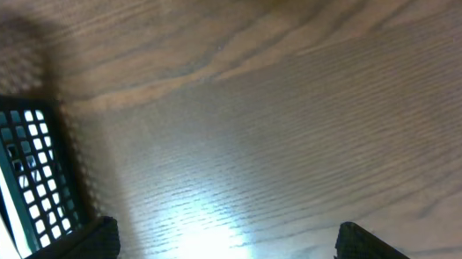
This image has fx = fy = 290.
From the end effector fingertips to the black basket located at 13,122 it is 8.0 inches.
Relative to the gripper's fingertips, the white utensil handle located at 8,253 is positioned 8.6 inches left, 6.0 inches down and 5.3 inches forward.
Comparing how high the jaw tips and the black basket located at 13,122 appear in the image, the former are lower.
